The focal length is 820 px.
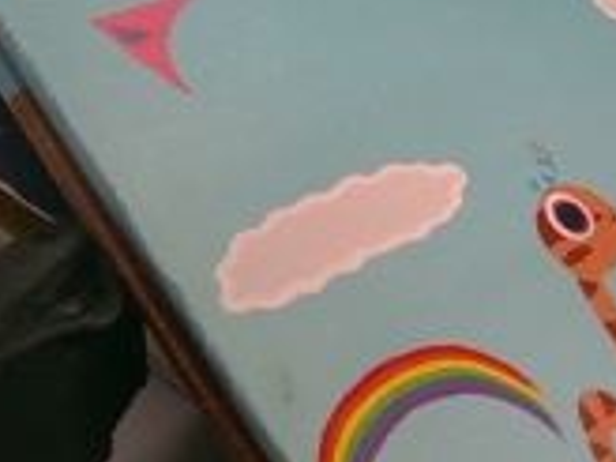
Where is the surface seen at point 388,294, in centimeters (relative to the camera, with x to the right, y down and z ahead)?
(0.8, 0.6, 8.1)

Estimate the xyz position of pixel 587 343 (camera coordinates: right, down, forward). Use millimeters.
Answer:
(30, 12, 85)

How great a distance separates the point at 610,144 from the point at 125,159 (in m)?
0.057

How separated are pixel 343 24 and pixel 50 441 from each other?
54 mm

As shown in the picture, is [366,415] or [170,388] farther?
[170,388]

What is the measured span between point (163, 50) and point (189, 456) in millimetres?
61

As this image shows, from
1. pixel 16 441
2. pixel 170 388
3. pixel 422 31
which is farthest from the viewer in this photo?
pixel 170 388

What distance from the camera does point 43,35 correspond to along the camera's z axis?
0.085 meters

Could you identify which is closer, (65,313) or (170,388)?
(65,313)

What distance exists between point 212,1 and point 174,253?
32 millimetres

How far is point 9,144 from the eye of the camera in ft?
0.338

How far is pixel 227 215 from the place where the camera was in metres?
0.081

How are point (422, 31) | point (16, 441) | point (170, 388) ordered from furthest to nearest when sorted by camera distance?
point (170, 388)
point (422, 31)
point (16, 441)

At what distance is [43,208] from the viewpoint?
99 mm

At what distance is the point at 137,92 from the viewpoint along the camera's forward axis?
3.33 inches

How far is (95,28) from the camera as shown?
3.43 inches

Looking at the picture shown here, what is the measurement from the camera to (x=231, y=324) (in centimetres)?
7.6

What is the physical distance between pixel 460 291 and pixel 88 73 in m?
0.044

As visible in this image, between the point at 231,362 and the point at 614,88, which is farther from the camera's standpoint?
the point at 614,88

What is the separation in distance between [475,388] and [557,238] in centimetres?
2.1

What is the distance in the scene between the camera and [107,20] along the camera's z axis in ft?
0.288

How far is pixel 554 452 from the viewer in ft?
0.257

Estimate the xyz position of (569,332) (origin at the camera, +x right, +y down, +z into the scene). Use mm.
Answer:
(28, 11, 85)
